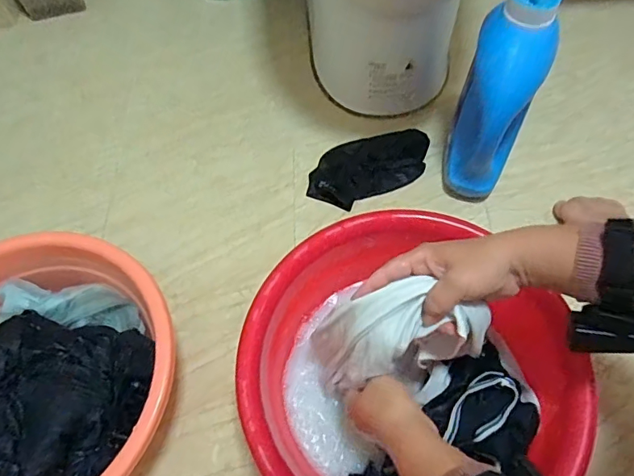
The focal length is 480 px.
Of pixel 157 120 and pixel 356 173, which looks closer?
pixel 356 173

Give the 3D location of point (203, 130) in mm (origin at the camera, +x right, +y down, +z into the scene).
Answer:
(-195, -185, 826)

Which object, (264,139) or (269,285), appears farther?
(264,139)

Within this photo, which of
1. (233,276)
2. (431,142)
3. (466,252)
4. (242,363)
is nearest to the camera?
(466,252)

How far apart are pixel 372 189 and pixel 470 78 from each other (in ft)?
0.694

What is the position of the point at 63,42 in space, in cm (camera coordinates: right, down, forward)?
(-48.6, -37.4, 92.0)

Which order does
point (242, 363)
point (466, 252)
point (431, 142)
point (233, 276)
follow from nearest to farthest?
1. point (466, 252)
2. point (242, 363)
3. point (233, 276)
4. point (431, 142)

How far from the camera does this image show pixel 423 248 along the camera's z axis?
456mm

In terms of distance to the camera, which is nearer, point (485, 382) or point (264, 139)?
point (485, 382)

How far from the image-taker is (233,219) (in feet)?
2.438

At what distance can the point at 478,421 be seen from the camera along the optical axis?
21.05 inches

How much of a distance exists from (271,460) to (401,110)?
58.7cm

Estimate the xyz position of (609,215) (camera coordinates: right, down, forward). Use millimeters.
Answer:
(417, -33, 685)

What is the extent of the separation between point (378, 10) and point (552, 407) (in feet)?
1.732

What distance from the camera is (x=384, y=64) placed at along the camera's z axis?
745 mm

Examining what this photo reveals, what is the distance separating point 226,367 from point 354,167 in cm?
35.9

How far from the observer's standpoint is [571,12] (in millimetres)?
879

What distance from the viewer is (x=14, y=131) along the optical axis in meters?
0.838

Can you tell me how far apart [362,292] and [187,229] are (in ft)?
1.194

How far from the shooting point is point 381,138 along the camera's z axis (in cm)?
78.1

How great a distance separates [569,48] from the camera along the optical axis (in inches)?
33.64

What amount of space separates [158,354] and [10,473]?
175 millimetres

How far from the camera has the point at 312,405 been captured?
58.1 centimetres
